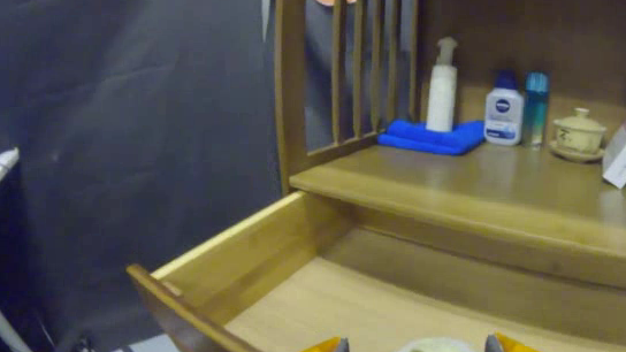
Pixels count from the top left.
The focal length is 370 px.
### The spot at pixel column 548, row 308 vs the slim teal bottle at pixel column 536, row 106: is the first one nearer the camera?
yep

### The spot at pixel column 382, row 94 vs the spot at pixel column 266, row 96: is the first one nearer the camera?
yep

### The spot at pixel column 245, row 184 vs the spot at pixel column 178, row 21: is the first one nearer the camera?
nope

### The spot at pixel column 368, row 284 vs the spot at pixel column 134, row 297: is the first one nearer the camera?
yep

